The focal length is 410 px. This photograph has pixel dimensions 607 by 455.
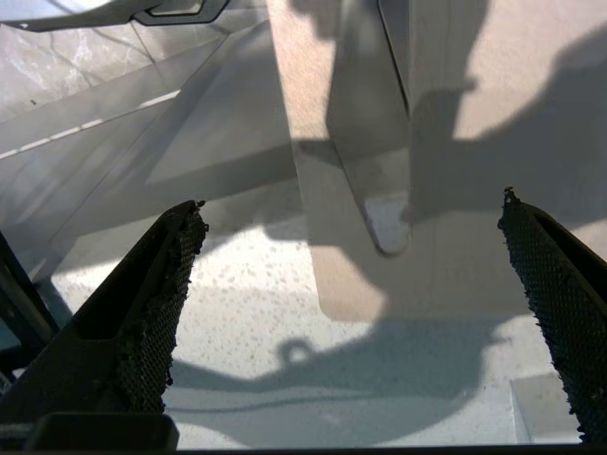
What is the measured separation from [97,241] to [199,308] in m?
0.12

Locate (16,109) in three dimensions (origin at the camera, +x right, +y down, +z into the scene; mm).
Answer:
(-734, -303, 1051)

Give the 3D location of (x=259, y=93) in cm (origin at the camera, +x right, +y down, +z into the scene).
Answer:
(-5.3, -16.3, 49.4)

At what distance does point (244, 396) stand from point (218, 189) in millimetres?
161

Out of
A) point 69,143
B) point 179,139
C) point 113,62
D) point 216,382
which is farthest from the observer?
point 113,62

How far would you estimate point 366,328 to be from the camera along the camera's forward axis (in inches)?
9.81

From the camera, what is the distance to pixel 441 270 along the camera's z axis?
0.22 m

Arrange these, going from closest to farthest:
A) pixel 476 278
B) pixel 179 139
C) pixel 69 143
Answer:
pixel 476 278 < pixel 179 139 < pixel 69 143

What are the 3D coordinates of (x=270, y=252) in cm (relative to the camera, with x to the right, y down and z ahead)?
(-1.8, 1.4, 23.0)

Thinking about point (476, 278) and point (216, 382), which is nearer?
point (476, 278)

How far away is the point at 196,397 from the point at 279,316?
11.4 cm

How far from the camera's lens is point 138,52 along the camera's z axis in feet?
3.24

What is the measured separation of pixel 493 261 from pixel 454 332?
5.6 cm

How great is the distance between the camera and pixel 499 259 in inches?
8.26

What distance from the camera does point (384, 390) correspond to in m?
0.28

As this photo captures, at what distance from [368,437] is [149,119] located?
484 millimetres

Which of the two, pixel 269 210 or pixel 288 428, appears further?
pixel 288 428

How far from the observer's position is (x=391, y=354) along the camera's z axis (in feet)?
0.84

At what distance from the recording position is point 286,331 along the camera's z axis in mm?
262

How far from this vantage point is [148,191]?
1.213ft

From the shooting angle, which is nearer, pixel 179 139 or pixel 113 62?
pixel 179 139

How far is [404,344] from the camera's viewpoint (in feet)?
0.82

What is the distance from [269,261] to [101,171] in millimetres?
320
